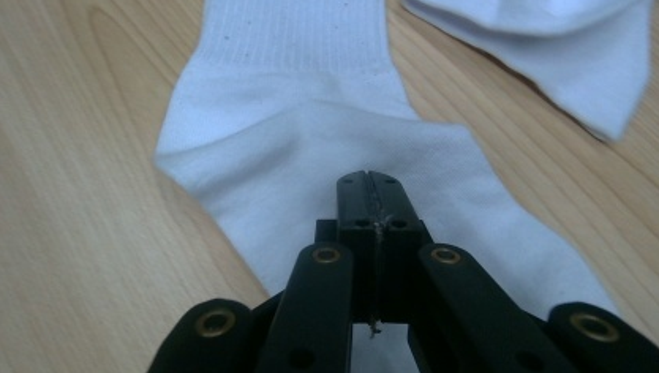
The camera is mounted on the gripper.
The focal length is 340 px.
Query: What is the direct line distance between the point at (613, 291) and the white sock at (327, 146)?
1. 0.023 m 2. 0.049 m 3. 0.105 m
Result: 3
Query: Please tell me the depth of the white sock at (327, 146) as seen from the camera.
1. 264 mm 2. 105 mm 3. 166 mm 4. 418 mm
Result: 2
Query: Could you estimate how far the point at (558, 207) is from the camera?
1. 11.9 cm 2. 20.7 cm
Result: 1
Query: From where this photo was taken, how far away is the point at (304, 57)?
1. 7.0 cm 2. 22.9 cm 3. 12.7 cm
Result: 3
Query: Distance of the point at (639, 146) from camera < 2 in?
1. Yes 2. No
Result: 2
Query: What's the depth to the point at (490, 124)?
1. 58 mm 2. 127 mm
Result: 2
